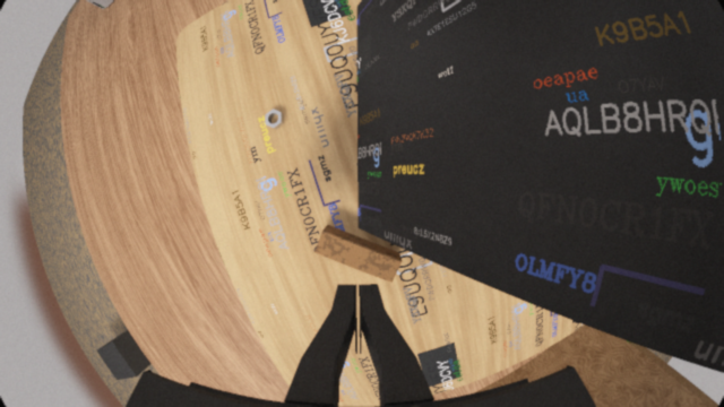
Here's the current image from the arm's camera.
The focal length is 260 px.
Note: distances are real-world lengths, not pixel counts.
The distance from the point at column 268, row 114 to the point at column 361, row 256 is 0.121 metres.
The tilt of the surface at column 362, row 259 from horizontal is 0°.
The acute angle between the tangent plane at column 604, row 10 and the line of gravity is 27°.
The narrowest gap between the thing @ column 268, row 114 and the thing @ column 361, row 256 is 0.081 metres.
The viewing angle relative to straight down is 7°.
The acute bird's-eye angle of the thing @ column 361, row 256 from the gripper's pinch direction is 22°.
